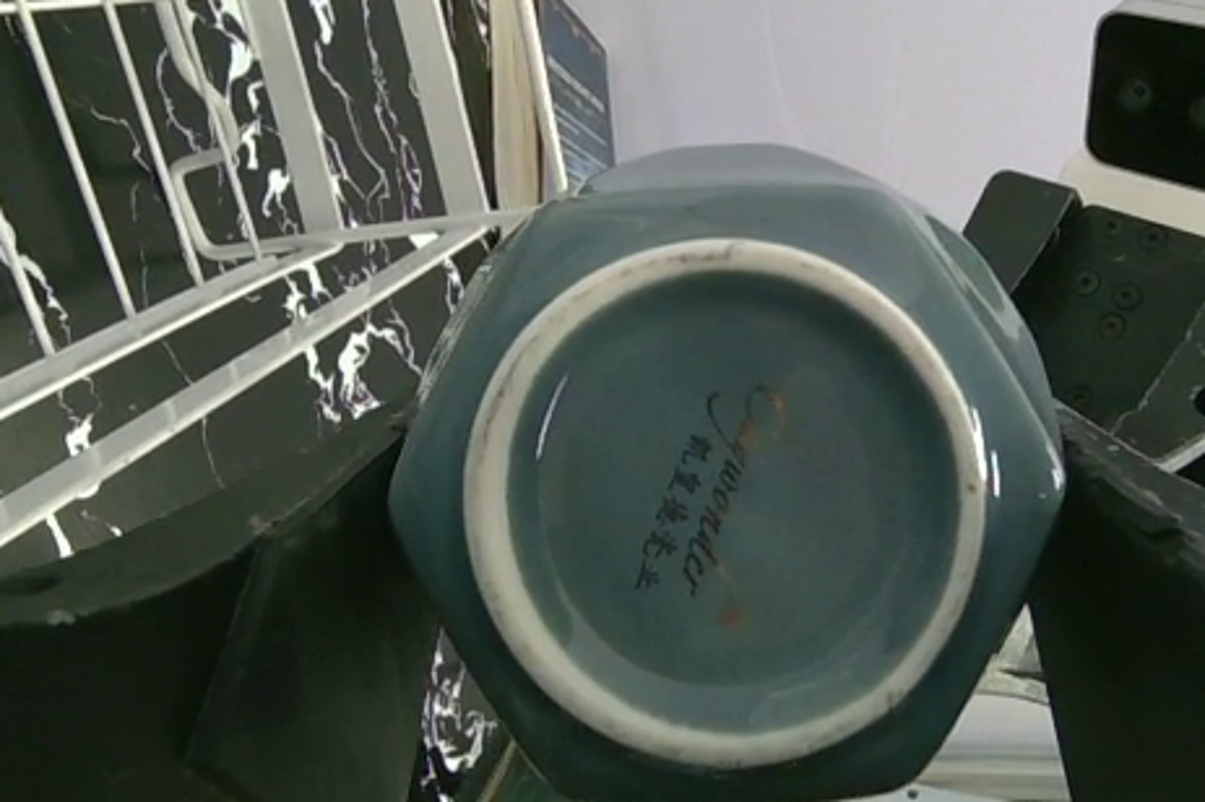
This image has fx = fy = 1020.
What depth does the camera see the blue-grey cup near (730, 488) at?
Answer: Looks like 9.2 cm.
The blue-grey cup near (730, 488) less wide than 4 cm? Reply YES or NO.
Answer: NO
